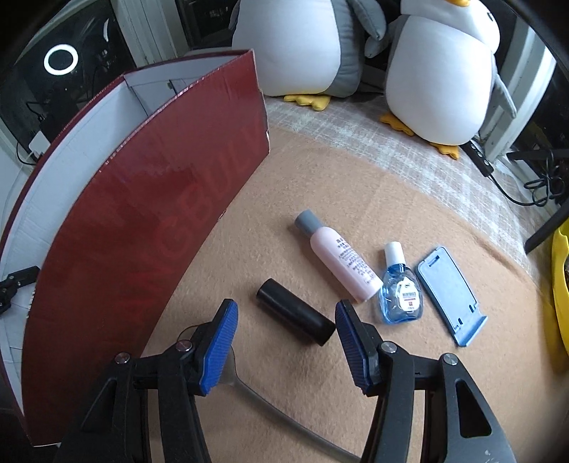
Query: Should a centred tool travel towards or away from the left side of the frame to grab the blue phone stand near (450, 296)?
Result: away from
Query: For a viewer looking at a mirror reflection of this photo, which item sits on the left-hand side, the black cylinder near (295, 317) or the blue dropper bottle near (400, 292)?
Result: the blue dropper bottle
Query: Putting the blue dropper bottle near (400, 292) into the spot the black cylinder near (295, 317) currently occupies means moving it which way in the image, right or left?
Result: left
